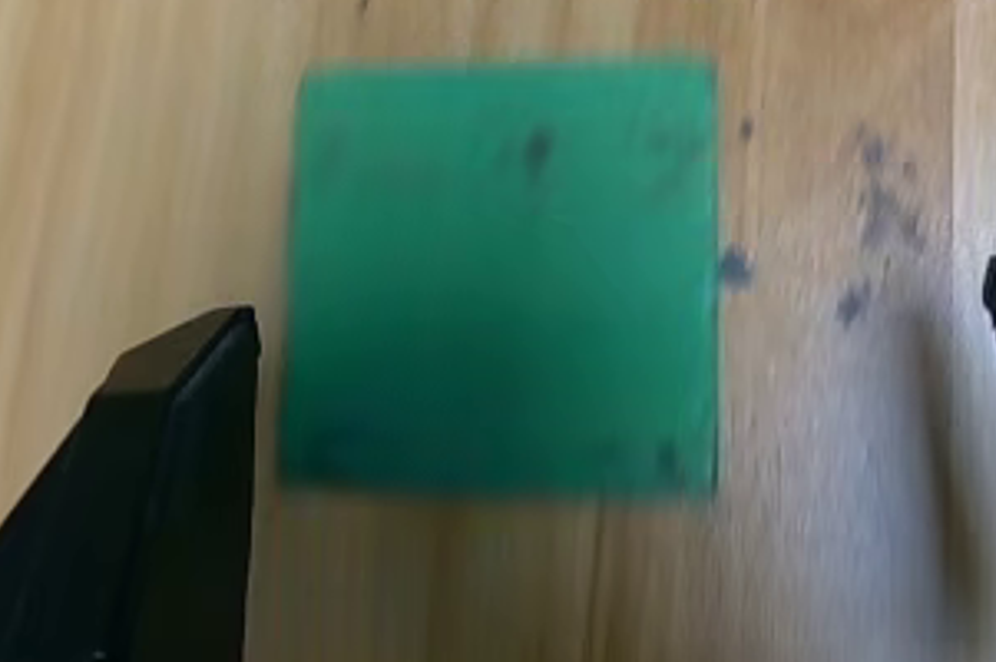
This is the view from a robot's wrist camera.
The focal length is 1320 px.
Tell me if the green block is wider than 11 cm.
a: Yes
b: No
b: No
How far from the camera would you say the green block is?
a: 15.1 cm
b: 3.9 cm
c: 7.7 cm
a: 15.1 cm
